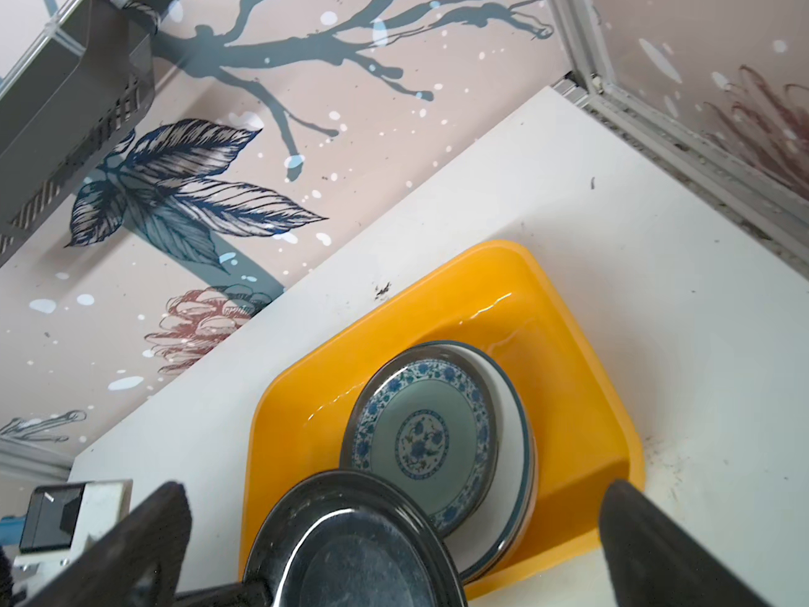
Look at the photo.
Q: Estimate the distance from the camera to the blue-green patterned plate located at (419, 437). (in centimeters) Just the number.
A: 36.7
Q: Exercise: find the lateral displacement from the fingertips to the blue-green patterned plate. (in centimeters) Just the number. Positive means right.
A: 2.0
